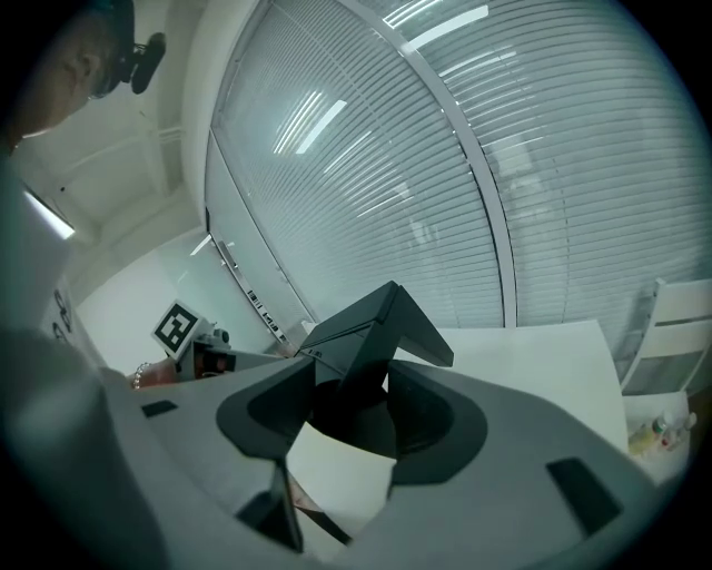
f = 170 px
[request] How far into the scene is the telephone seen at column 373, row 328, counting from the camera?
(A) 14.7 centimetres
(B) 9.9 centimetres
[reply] (B) 9.9 centimetres
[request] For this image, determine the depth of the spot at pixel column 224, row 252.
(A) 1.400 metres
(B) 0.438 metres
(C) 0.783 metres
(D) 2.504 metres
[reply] (D) 2.504 metres
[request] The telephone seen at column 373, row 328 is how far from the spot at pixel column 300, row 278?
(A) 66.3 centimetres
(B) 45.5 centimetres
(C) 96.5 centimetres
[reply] (C) 96.5 centimetres
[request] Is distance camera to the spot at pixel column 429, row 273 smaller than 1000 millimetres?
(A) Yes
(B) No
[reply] (A) Yes
